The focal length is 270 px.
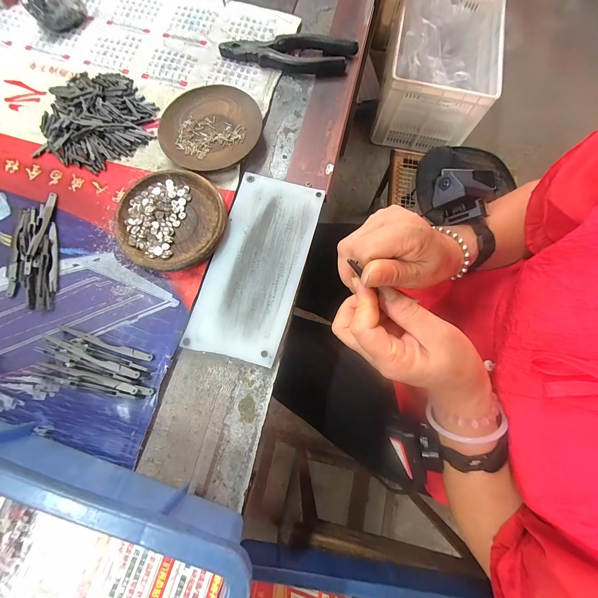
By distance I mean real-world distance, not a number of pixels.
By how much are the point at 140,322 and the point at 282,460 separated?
0.732 m

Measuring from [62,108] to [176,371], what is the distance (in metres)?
0.353

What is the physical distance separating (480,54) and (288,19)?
3.060 ft

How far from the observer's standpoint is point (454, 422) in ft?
0.765

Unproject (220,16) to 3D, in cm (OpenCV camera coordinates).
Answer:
(-10.7, -38.4, 36.3)

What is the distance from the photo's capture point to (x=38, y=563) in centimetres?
22.0

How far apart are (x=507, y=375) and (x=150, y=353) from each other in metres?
0.330

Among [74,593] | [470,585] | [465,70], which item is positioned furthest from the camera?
[465,70]

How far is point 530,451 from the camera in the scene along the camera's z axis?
0.684ft

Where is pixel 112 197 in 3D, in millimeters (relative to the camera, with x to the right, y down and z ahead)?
(-210, -115, 302)

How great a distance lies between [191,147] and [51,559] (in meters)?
0.410

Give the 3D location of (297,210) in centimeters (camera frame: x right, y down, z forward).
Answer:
(-0.2, -9.6, 29.0)

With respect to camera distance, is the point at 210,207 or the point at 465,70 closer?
the point at 210,207

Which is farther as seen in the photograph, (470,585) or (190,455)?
(470,585)

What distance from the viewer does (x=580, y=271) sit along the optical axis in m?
0.199

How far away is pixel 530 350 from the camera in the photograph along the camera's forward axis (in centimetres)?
22.2

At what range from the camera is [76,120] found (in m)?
0.310

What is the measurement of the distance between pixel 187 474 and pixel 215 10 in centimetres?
56.3

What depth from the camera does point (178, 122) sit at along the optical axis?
12.42 inches

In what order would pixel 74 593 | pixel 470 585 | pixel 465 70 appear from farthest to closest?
1. pixel 465 70
2. pixel 470 585
3. pixel 74 593

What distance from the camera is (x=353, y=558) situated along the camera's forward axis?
14.22 inches

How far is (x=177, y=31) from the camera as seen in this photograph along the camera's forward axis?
363 mm

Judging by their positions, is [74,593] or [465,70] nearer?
[74,593]
